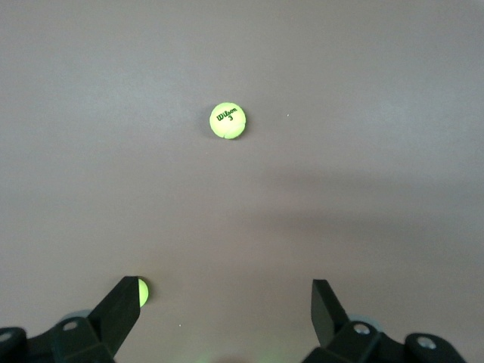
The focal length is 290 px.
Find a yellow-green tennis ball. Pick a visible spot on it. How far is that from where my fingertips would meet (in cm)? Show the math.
Where the fingertips would meet: at (225, 295), depth ≈ 16.4 cm
Yellow-green tennis ball: at (228, 117), depth ≈ 54.1 cm
Ahead = object depth − fingertip depth = 54.1 − 16.4 = 37.7 cm
Right of the fingertips ≈ -2.0 cm
Down from the fingertips ≈ -18.6 cm
Total distance = √(ahead² + right² + down²) = √(37.7² + (-2.0)² + (-18.6)²) = 42.1 cm
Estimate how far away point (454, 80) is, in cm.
59.5
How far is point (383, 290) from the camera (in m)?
0.67
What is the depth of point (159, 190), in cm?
62.5
